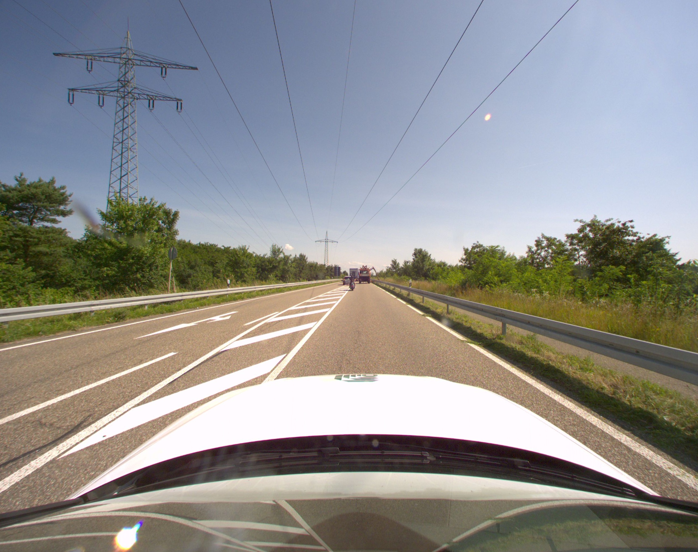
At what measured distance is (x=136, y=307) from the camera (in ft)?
35.5

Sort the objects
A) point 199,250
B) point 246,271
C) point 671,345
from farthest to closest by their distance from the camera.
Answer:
point 199,250, point 246,271, point 671,345

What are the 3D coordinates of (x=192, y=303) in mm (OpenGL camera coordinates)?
(-7701, -1345, -13093)

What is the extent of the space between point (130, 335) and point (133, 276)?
1212 cm

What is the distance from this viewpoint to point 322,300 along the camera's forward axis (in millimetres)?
16713

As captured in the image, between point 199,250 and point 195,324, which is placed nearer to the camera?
point 195,324

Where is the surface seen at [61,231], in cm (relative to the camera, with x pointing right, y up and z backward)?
(-3132, 471, -2904)

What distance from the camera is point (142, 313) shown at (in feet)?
33.0

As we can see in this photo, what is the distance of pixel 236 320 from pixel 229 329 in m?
1.66

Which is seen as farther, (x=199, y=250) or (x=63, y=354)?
(x=199, y=250)

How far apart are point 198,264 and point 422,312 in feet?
191

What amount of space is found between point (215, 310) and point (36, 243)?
92.7ft

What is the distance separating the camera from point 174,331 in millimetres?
7428

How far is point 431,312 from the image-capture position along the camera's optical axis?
416 inches

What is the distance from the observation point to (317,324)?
840 centimetres

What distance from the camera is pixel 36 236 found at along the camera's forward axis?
25.4 metres

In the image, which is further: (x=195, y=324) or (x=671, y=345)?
(x=195, y=324)

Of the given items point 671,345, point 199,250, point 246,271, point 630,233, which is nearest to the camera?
point 671,345

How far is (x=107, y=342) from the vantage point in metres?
6.26

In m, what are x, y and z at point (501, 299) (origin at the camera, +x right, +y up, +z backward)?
(7.28, -1.13, -12.50)

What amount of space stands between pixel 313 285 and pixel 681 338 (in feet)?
118

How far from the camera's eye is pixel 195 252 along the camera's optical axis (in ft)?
237

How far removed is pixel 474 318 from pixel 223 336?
8732mm
